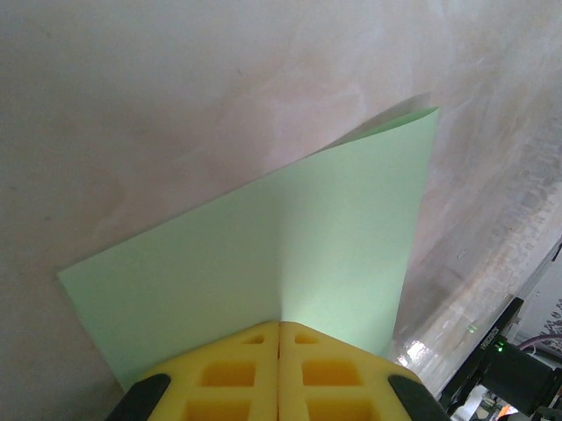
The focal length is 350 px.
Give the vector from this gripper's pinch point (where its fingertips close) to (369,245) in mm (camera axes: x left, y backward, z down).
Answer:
(-29, -15, -24)

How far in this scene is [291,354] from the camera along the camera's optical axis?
0.236 feet

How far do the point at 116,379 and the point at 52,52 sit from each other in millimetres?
56

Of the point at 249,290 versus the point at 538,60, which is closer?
the point at 249,290

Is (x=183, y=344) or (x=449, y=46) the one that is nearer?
(x=183, y=344)

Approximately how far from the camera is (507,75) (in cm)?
13.0

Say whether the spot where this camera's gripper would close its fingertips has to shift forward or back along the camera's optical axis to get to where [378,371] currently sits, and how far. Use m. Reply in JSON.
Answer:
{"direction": "back", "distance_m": 0.028}

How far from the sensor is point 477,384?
41.1 centimetres

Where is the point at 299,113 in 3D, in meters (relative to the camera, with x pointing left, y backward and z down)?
(-0.005, -0.068, -0.020)

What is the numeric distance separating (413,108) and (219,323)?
76mm

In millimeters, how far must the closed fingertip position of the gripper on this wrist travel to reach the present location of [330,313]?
24

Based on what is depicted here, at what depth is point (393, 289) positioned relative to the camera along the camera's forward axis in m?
0.138

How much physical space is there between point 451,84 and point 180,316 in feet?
0.328

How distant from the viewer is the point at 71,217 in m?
0.048

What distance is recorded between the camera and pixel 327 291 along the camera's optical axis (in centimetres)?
10.4

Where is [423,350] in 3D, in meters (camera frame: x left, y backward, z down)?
(-0.097, -0.224, 0.089)

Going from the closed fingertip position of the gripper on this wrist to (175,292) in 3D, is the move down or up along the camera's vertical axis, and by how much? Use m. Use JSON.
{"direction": "up", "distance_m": 0.019}

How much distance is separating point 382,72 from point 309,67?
0.079ft

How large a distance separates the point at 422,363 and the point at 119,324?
0.236 metres

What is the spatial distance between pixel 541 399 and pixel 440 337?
24.3 centimetres

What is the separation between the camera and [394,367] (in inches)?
2.64

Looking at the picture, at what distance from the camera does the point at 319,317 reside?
10.7cm

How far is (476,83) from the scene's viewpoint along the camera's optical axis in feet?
0.376

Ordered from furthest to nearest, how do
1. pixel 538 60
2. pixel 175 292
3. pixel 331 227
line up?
pixel 538 60 > pixel 331 227 > pixel 175 292

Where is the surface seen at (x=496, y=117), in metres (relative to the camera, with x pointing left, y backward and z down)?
(-0.090, -0.139, -0.039)

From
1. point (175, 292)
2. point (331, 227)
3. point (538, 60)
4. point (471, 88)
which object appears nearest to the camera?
point (175, 292)
